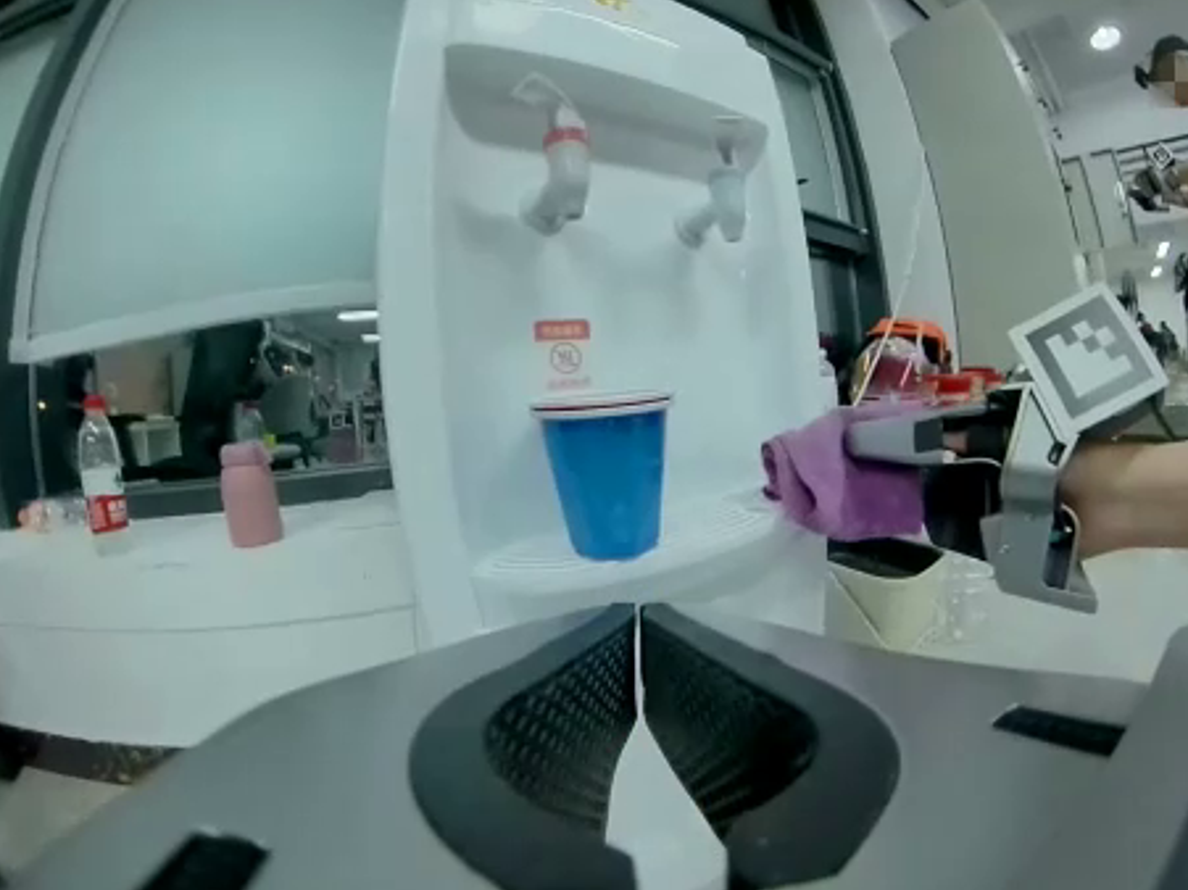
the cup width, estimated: 53 millimetres.
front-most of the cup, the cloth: The cup.
